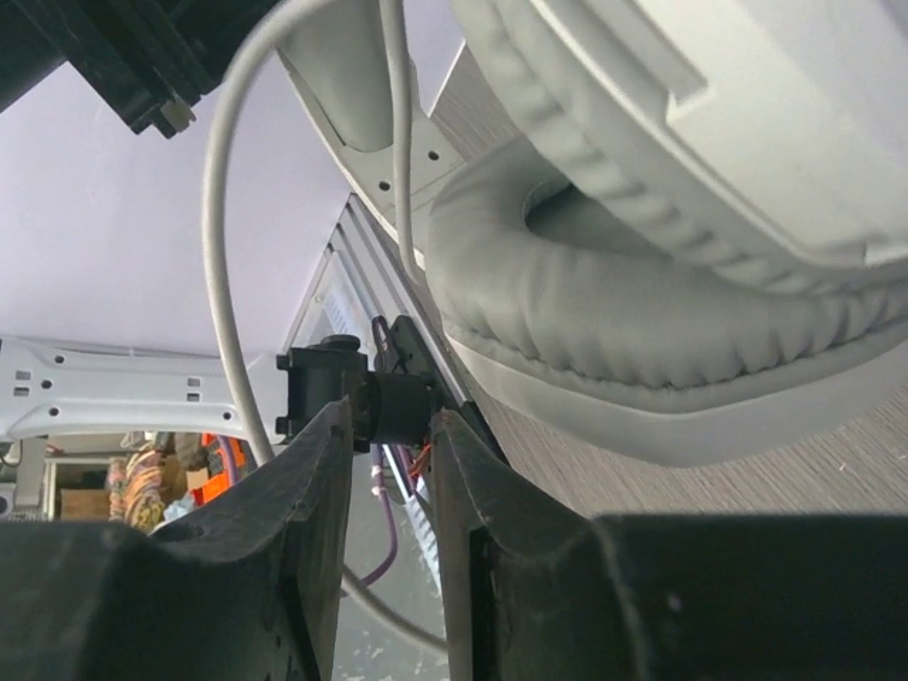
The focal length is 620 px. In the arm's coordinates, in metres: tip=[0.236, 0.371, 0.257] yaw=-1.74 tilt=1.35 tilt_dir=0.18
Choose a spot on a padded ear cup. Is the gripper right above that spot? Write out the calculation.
Padded ear cup: pixel (569, 301)
Where the gripper would land: (838, 471)
Error right in the image ≈ 0.051 m, ignoring height (the point only appears left of the landing spot because of the viewpoint)
Error up in the image ≈ 0.016 m
Image right, in the arm's axes = (cos(yaw), sin(yaw)) = (cos(-1.74), sin(-1.74)) = (-0.168, -0.986)
Image up, in the arm's axes = (-sin(yaw), cos(yaw)) = (0.986, -0.168)
Move = error right × image right + error up × image up = 0.051 × (-0.168, -0.986) + 0.016 × (0.986, -0.168) = (0.007, -0.053) m
New position = tip + move = (0.236, 0.371) + (0.007, -0.053) = (0.243, 0.318) m
Length of the move = √(0.007² + (-0.053)²) = 0.053 m
Lined up (within 0.02 m)? 0.053 ≥ 0.02, so no
